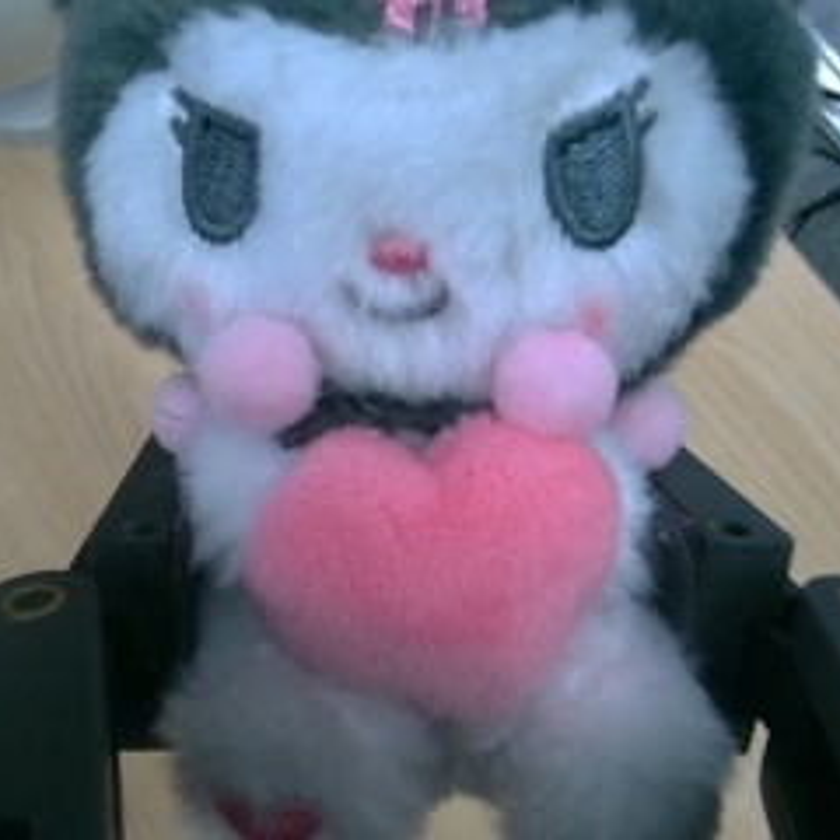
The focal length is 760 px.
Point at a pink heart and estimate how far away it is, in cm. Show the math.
Pixel: (432, 554)
Edge pixels: (273, 496), (584, 605)
Size in pixels = sqrt((584 - 273)^2 + (605 - 496)^2) = 330 px
Actual size: about 2.9 cm
Depth = focal length * actual size / size in pixels = 760 * 2.9 / 330 = 6.7 cm
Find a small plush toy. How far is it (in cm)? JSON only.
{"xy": [425, 201], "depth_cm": 6.5}
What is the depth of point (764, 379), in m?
0.328
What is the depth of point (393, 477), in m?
0.068
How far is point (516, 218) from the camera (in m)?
0.065
